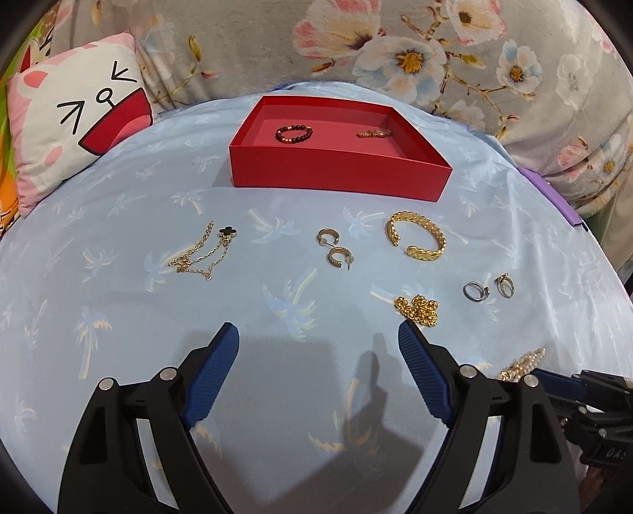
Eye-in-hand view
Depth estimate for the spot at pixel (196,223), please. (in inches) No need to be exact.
Around 8 inches.

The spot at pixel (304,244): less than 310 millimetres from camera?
Yep.

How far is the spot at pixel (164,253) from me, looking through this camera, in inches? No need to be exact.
Approximately 7 inches.

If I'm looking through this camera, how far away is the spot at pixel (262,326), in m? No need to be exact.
Close to 0.14 metres.

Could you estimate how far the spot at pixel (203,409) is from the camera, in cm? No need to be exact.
Approximately 7 centimetres.

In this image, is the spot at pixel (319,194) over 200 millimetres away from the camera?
Yep.

